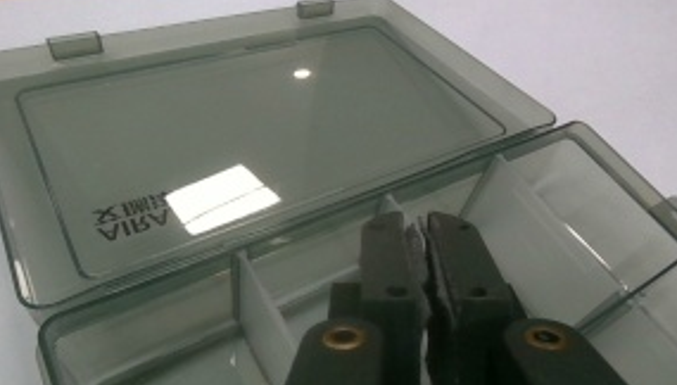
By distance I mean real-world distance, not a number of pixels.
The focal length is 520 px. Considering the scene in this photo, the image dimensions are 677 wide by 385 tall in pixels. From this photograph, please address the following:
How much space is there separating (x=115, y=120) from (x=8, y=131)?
1.44 inches

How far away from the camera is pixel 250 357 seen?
0.527 feet

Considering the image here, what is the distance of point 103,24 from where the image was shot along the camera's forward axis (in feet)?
0.814

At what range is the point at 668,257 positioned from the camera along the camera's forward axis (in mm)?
179

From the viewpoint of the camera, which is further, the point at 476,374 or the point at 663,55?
the point at 663,55

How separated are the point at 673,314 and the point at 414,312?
0.165 m

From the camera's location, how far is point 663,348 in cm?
14.3

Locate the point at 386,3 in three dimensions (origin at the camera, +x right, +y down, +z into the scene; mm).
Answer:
(27, -103, 287)

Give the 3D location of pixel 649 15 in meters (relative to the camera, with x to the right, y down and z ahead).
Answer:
(0.225, -0.128, 0.366)

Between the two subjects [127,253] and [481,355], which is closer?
[481,355]

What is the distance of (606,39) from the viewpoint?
1.086 ft

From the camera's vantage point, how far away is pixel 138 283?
132mm

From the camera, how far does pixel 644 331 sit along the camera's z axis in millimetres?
147

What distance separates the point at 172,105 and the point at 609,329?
186mm

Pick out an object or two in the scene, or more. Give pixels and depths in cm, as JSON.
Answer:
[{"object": "divider", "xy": [260, 305], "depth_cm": 13.5}]

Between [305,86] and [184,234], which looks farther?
[305,86]

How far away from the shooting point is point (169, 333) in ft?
0.525

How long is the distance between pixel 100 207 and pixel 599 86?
268mm
